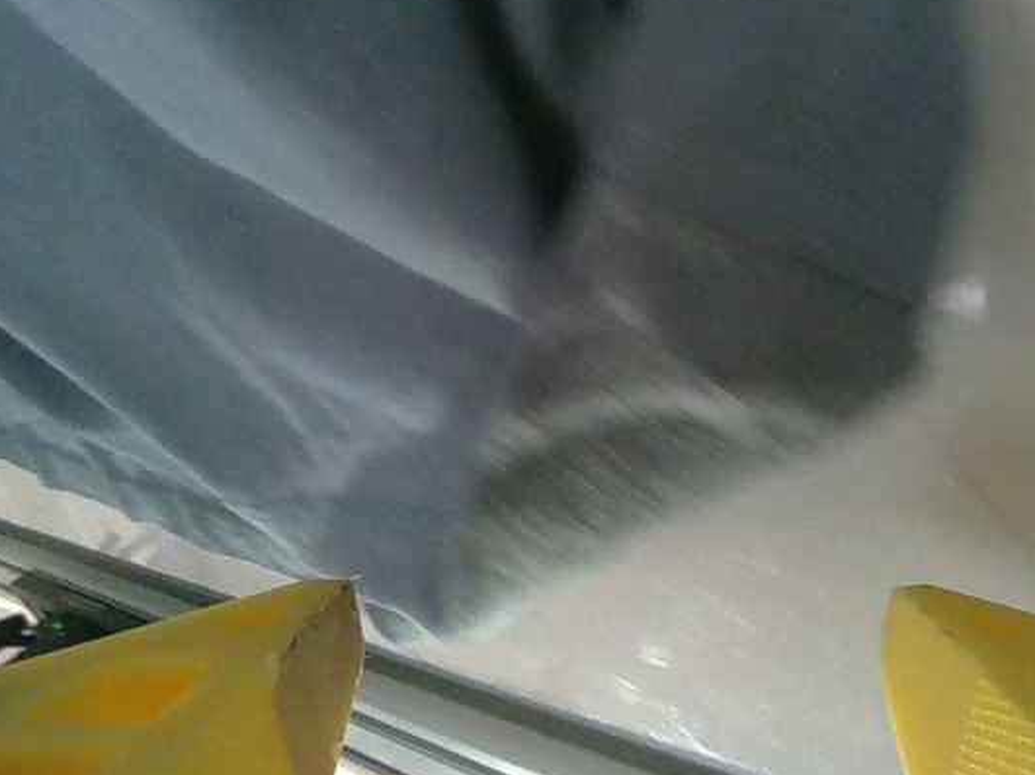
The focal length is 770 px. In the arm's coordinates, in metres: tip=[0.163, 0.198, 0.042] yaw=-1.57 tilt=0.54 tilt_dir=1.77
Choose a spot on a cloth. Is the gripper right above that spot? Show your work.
Cloth: at (305, 112)
Going straight down, the gripper lands at: (725, 473)
Gap right in the picture ≈ -0.054 m
Gap up in the picture ≈ 0.051 m
Picture right, in the arm's axes = (cos(yaw), sin(yaw)) = (cos(-1.57), sin(-1.57)) = (0.001, -1.000)
Picture up, in the arm's axes = (-sin(yaw), cos(yaw)) = (1.000, 0.001)
Move = gap right × picture right + gap up × picture up = -0.054 × (0.001, -1.000) + 0.051 × (1.000, 0.001) = (0.051, 0.054) m
Target = tip + move = (0.163, 0.198) + (0.051, 0.054) = (0.214, 0.252) m
Length of the move = √(0.051² + 0.054²) = 0.074 m
Lined up (within 0.02 m)? 0.074 ≥ 0.02, so no
